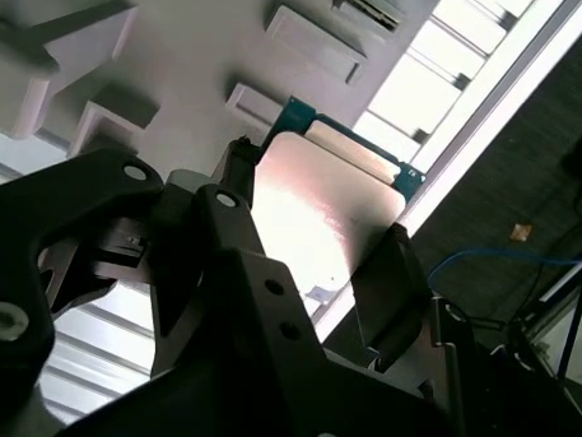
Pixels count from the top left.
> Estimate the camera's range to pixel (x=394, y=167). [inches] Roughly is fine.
6 in
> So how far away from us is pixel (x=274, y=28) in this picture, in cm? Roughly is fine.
28 cm
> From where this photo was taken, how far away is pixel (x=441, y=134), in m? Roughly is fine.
0.32 m
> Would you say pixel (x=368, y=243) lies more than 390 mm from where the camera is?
nope
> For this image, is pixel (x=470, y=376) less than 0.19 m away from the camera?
yep
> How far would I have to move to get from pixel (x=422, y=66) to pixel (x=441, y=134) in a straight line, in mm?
45 mm
